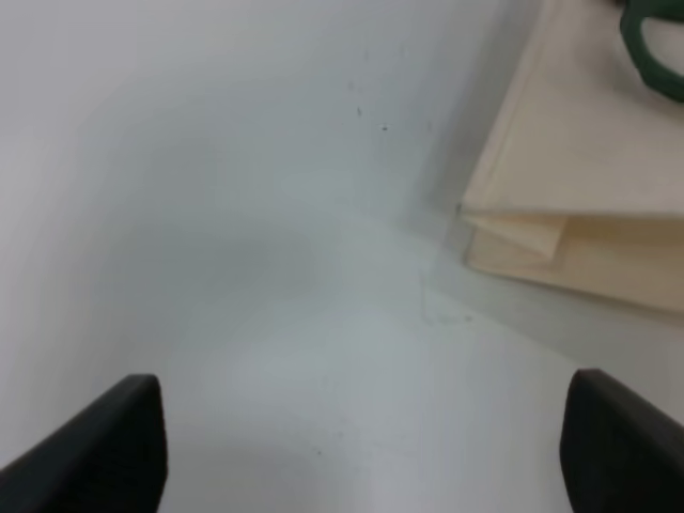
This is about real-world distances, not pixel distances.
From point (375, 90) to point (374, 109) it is 2.1 centimeters.
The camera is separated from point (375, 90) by 51.0 centimeters.
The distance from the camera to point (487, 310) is 40.8 centimeters.
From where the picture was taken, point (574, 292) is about 41.7 centimeters away.
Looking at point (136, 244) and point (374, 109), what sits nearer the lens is point (136, 244).
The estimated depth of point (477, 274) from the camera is 42.2 centimeters.
